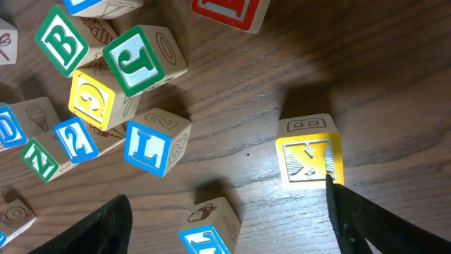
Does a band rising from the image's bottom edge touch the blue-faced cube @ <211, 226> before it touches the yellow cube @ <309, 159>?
Yes
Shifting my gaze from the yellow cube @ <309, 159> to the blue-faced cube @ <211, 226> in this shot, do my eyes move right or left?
Left
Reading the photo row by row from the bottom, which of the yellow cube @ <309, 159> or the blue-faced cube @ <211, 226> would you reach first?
The blue-faced cube
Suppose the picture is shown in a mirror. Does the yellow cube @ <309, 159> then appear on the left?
Yes
